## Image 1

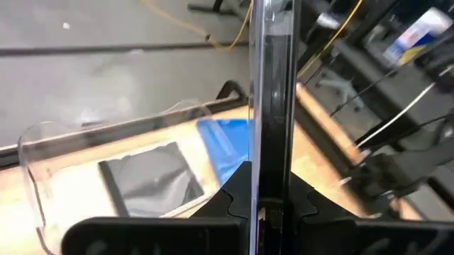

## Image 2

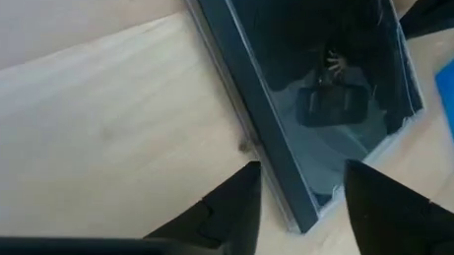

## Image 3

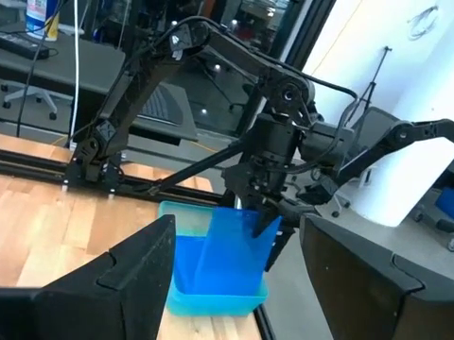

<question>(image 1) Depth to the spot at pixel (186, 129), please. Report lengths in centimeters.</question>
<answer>Approximately 50.8cm</answer>
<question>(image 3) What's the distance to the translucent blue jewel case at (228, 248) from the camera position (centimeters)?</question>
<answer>Approximately 55.3cm</answer>
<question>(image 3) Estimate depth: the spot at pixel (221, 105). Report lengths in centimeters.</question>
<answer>Approximately 393.7cm</answer>
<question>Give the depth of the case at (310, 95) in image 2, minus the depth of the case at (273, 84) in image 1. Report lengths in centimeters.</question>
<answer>9.7cm</answer>
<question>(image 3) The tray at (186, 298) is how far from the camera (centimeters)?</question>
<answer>Approximately 51.6cm</answer>
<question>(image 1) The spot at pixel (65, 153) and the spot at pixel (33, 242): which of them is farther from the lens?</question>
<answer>The spot at pixel (65, 153)</answer>
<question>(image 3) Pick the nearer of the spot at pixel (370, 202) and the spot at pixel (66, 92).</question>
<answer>The spot at pixel (66, 92)</answer>
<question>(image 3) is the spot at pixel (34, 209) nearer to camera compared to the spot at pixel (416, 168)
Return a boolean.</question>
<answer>True</answer>
